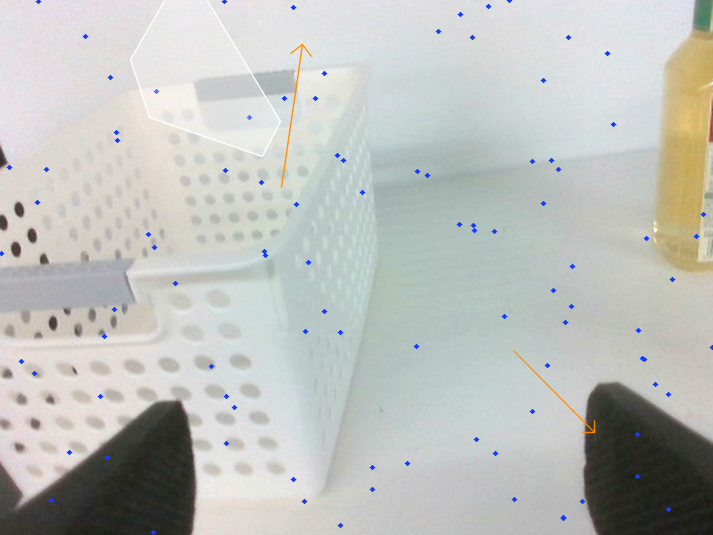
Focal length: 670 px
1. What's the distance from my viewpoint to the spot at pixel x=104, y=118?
Roughly 45 centimeters
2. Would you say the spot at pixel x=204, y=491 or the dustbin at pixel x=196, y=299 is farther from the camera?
The spot at pixel x=204, y=491
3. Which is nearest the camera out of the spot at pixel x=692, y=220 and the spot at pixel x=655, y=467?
The spot at pixel x=655, y=467
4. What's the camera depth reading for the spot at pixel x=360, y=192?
Roughly 41 centimeters
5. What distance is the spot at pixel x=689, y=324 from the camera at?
Roughly 38 centimeters
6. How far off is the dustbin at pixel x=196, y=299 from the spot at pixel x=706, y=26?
Roughly 32 centimeters
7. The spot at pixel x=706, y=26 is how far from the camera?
Roughly 37 centimeters
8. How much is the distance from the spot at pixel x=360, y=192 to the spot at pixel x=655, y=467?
Roughly 33 centimeters
